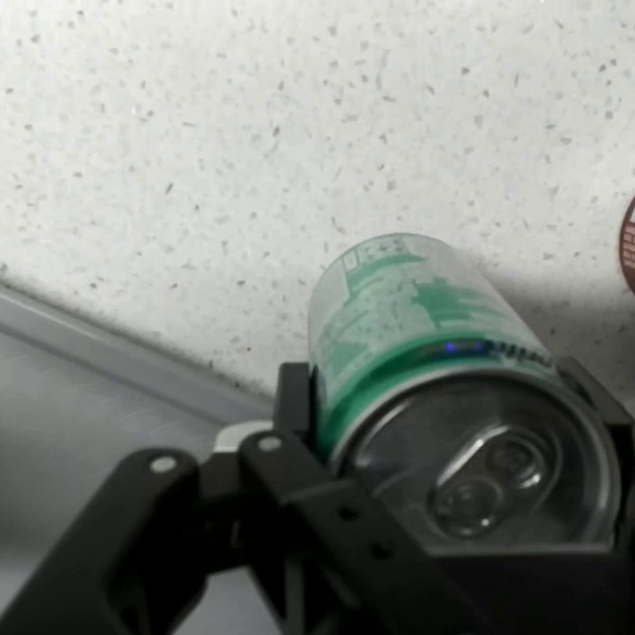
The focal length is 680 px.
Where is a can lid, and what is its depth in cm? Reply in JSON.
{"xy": [484, 461], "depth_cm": 13.2}
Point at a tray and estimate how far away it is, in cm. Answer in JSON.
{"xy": [56, 396], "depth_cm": 24.0}
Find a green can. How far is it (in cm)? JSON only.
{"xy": [455, 424], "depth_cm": 13.0}
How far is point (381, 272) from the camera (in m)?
0.17
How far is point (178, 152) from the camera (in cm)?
22.1
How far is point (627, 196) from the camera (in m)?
0.22
